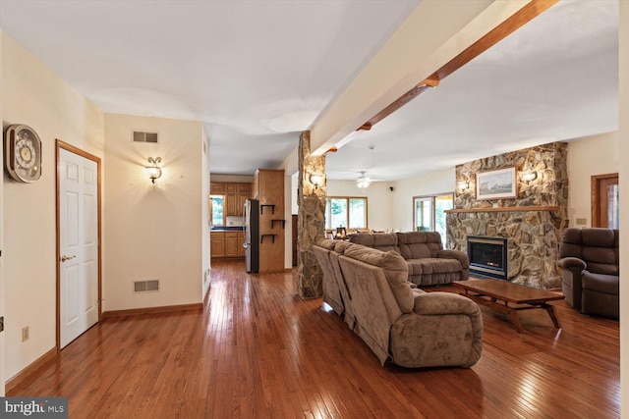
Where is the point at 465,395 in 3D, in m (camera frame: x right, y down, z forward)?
(1.16, 1.44, 2.29)

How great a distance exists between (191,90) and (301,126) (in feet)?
5.77

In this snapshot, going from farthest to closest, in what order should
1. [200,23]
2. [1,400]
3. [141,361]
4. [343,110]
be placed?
[343,110] → [141,361] → [200,23] → [1,400]

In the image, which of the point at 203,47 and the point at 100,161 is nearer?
the point at 203,47

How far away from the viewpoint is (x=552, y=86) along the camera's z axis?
10.8 feet

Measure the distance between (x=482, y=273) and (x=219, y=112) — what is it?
653cm

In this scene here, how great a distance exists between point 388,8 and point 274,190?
5552 mm

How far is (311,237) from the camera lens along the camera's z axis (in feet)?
16.5

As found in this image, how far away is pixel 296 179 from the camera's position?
9.09 meters

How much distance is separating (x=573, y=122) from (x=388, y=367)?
4531 mm

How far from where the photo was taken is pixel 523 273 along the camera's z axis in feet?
19.5

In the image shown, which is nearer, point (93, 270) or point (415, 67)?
point (415, 67)

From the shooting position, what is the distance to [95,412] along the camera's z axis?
212cm

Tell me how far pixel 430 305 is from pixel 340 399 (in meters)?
1.08

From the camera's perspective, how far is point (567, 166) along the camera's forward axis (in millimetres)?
5688

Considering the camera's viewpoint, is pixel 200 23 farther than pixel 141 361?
No

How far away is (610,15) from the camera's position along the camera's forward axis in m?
2.15

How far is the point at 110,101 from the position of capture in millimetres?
3709

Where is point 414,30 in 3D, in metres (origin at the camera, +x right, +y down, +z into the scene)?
(0.72, -1.29, 2.15)

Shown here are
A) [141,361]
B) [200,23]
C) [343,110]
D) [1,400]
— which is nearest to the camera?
[1,400]

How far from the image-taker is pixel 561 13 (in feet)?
7.02

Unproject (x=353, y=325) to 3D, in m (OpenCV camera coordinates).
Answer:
(0.45, 1.34, 3.45)

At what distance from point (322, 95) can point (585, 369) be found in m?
3.74
